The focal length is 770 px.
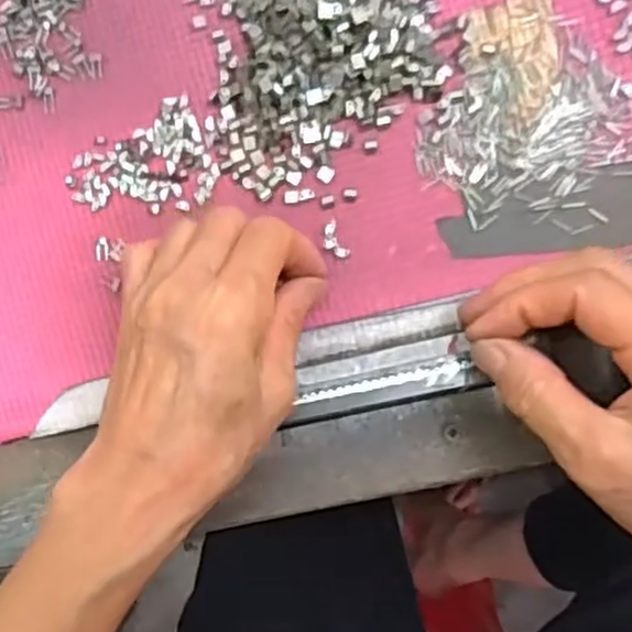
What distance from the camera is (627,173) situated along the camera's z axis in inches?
14.30

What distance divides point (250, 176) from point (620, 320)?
0.164 m

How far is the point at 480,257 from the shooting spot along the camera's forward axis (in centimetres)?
35.8

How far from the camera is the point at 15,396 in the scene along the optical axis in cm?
34.3

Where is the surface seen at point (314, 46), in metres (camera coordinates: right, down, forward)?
(-0.005, -0.112, 0.362)

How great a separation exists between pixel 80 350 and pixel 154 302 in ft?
0.285

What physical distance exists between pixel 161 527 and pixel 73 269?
14.3 cm

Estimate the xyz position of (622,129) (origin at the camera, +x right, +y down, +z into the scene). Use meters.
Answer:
(0.122, -0.073, 0.369)

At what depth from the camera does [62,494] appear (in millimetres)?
277

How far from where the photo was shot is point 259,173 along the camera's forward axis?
14.23 inches

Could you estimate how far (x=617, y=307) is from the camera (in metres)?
0.289

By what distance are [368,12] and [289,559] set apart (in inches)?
13.62

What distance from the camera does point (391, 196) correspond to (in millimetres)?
363

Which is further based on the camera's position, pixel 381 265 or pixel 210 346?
pixel 381 265

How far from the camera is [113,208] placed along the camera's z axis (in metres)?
0.362

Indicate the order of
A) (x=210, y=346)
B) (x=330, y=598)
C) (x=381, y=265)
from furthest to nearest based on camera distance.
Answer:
(x=330, y=598) → (x=381, y=265) → (x=210, y=346)

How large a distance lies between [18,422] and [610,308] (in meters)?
0.246

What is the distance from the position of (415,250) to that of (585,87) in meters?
0.094

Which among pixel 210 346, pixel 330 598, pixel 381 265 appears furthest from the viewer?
pixel 330 598

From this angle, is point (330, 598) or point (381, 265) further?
point (330, 598)

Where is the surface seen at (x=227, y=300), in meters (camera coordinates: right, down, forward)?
(-0.032, -0.005, 0.274)

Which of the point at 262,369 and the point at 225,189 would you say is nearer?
the point at 262,369

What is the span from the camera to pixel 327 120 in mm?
366
